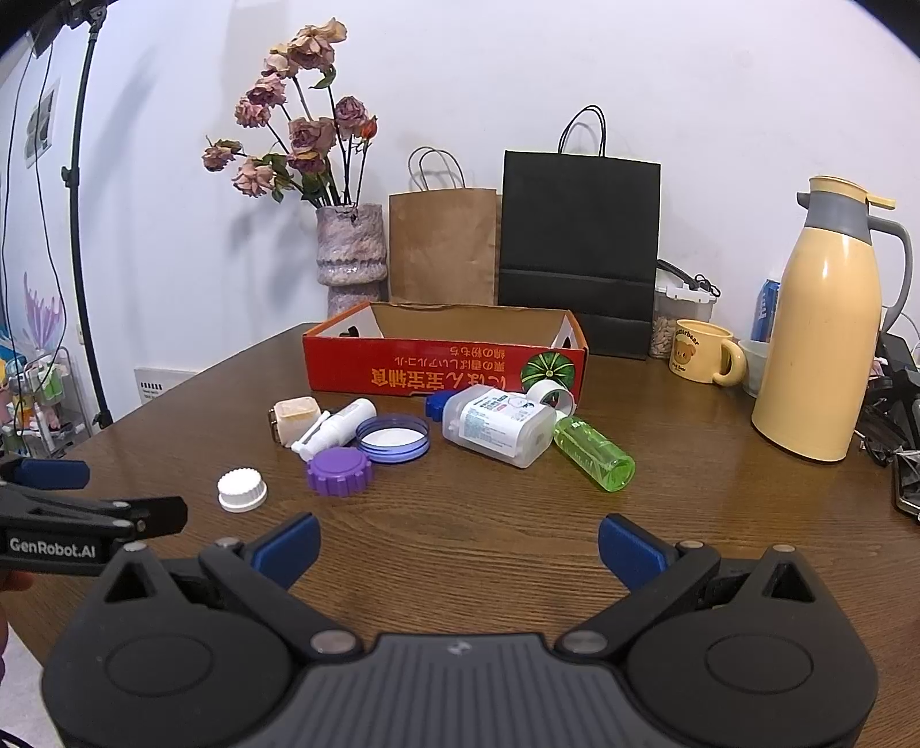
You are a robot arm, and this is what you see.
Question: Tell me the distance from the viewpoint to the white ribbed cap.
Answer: 11.7in.

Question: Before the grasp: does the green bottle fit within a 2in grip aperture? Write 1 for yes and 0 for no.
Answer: 1

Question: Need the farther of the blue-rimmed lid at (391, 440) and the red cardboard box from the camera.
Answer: The red cardboard box.

